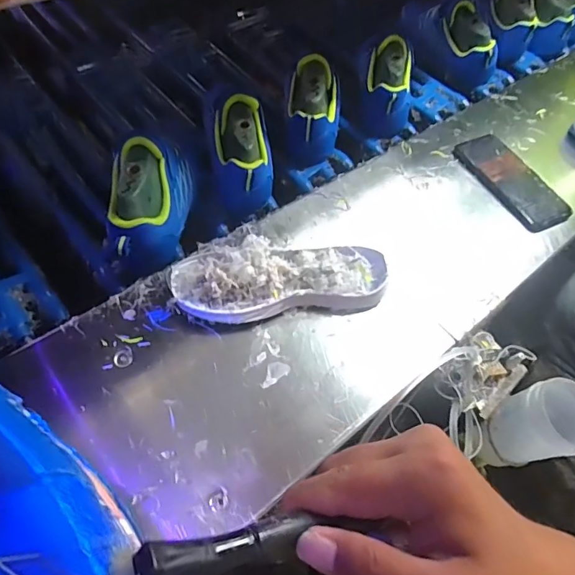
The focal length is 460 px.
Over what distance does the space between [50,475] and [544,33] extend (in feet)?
3.47

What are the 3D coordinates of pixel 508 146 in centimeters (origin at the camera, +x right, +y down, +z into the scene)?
(31.0, -19.8, 64.4)

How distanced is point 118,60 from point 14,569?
0.72 metres

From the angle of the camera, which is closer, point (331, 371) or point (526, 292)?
point (331, 371)

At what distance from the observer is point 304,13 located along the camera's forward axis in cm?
89.6

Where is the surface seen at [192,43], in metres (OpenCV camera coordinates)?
(-0.159, -0.406, 0.753)

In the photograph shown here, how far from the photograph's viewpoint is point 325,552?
0.20 meters

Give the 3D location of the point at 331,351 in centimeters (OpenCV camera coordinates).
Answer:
(4.2, 6.2, 44.0)

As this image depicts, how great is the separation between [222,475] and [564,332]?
0.60 metres

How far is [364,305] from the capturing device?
0.46 metres

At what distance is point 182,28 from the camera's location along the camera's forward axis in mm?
778

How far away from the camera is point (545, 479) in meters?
1.10

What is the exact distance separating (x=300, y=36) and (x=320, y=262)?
2.154 feet

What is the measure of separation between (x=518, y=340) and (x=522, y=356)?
30.1cm

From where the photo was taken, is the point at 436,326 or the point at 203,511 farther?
the point at 436,326

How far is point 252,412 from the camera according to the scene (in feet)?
1.31

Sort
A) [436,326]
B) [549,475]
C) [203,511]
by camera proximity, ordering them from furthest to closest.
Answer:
[549,475] → [436,326] → [203,511]

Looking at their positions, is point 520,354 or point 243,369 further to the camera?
point 520,354

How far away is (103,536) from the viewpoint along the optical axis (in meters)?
0.18

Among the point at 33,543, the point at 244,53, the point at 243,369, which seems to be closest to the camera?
the point at 33,543

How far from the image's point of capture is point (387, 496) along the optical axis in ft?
0.69

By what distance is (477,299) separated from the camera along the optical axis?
49.9cm

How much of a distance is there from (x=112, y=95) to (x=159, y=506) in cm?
55.9
